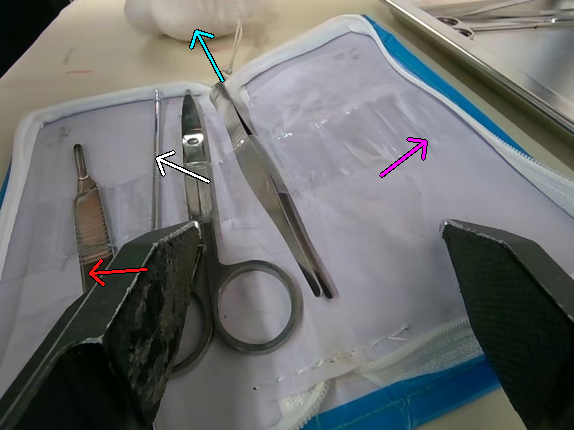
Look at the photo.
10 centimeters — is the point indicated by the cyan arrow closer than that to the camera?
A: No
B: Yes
A
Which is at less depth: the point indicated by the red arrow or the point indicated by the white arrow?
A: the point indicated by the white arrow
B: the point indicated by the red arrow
B
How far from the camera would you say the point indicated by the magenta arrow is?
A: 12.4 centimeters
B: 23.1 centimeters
A
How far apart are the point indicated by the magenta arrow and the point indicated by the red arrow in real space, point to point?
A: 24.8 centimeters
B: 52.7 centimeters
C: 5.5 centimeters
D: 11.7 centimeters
D
